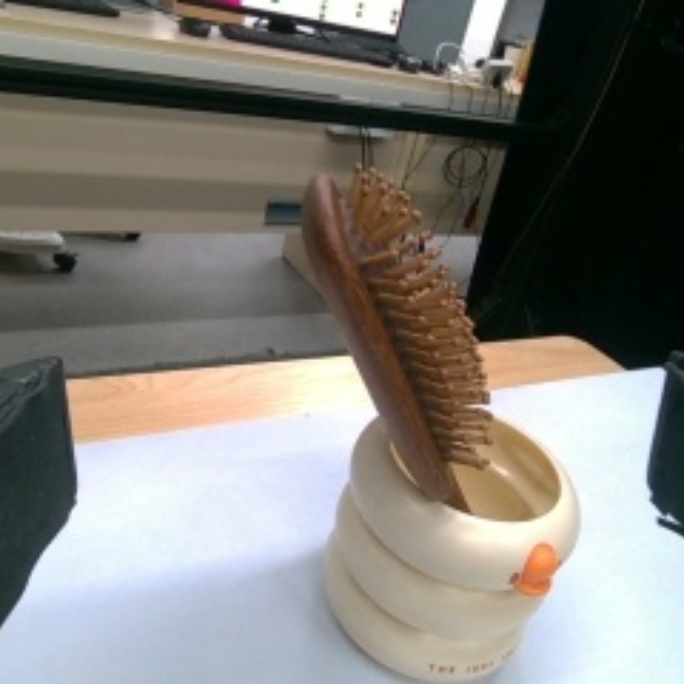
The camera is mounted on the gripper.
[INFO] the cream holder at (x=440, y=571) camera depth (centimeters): 24.6
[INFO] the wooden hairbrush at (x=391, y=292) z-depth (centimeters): 19.5
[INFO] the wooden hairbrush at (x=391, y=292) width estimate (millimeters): 41
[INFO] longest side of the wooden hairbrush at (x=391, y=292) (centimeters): 10.4
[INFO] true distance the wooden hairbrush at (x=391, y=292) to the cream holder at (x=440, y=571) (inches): 4.8
